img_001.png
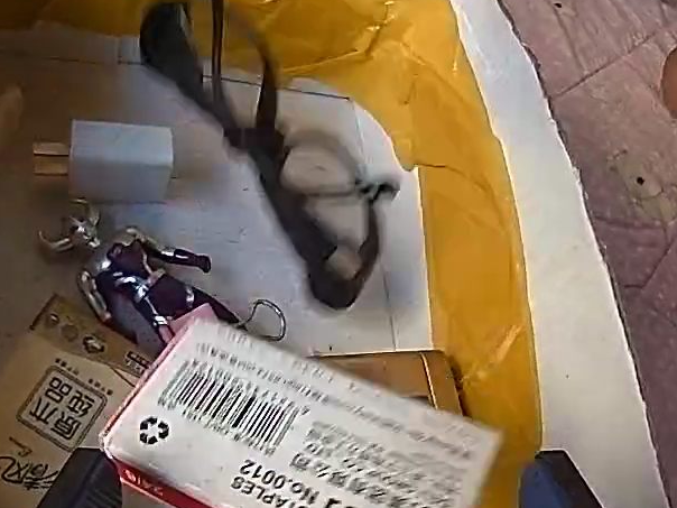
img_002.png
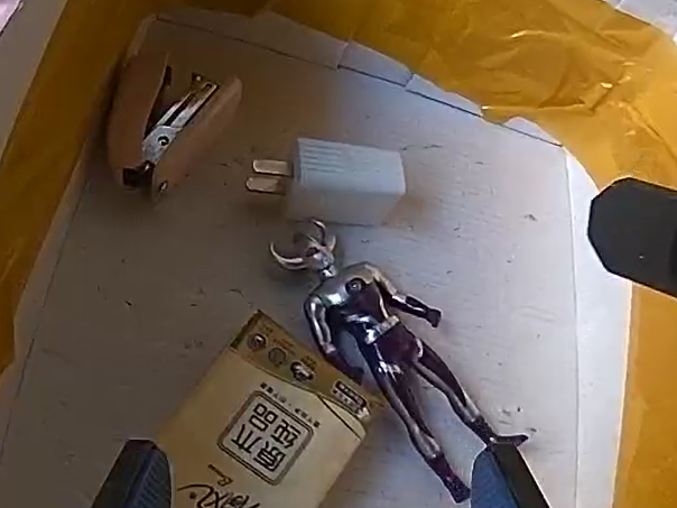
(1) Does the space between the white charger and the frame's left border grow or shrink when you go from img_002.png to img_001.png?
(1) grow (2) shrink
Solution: (2)
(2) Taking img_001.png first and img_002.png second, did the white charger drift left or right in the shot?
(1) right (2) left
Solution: (1)
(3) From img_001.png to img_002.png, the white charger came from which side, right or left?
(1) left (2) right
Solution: (1)
